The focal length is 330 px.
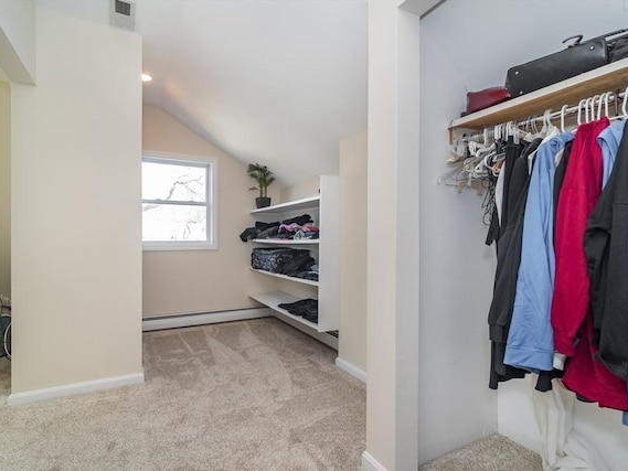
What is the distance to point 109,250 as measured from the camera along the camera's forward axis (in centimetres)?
230

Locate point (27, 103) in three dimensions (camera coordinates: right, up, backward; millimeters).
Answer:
(-1813, 837, -2098)

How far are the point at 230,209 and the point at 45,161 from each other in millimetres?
2103

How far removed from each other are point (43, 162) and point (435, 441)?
9.06 feet

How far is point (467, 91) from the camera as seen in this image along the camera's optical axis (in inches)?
61.8

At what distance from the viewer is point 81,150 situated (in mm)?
2232

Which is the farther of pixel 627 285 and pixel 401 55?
pixel 401 55

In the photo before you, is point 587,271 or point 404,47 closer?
point 587,271

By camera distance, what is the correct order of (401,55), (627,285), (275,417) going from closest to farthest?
(627,285) → (401,55) → (275,417)

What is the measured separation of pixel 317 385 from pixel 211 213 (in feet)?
8.33

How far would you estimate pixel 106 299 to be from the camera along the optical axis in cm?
229

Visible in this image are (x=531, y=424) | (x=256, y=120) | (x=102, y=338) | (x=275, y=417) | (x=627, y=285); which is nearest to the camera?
(x=627, y=285)

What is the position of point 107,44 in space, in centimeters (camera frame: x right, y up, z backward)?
(-144, 133, -231)

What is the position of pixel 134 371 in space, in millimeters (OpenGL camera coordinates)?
(-1276, -962, -2359)

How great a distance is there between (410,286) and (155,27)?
2451mm

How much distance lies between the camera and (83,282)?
2.23 metres

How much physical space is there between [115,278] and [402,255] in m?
2.01

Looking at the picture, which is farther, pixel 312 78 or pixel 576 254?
pixel 312 78

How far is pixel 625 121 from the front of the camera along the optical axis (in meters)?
0.92

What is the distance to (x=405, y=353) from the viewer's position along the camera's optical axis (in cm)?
134

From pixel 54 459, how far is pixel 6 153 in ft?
8.52

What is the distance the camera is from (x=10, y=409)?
78.1 inches

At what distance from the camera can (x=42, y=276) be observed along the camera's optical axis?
2128mm
